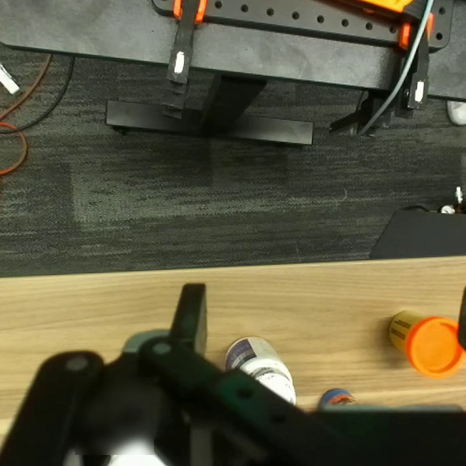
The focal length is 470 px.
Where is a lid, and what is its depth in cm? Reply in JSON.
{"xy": [434, 351], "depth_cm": 39.4}
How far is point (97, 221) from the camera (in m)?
1.44
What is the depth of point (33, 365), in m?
0.40
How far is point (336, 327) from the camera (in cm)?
43.5
